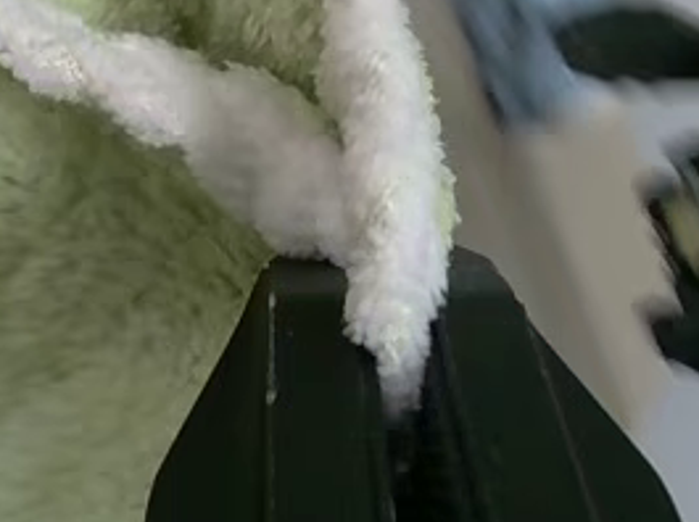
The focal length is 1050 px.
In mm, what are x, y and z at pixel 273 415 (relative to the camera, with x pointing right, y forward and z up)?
(-5, 68, -10)

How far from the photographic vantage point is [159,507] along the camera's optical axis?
66 mm

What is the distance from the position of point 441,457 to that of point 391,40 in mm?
32

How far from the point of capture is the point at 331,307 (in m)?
0.075

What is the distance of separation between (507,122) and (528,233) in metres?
0.053

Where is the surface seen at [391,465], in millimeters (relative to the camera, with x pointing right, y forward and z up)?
(3, 74, -14)

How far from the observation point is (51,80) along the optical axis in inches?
3.50

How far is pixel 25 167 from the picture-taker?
0.345 feet

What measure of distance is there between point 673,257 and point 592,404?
244 mm

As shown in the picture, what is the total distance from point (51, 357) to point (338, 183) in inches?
1.81

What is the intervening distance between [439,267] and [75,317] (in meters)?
0.048

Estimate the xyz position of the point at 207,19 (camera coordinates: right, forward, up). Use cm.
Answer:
(-1.4, 9.8, 2.3)

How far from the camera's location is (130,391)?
0.110 metres

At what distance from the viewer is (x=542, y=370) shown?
7.3 cm

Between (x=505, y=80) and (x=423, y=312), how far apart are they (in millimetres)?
404

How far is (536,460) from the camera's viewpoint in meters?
0.068

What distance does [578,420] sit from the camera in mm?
71

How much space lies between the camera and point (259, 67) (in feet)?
0.308
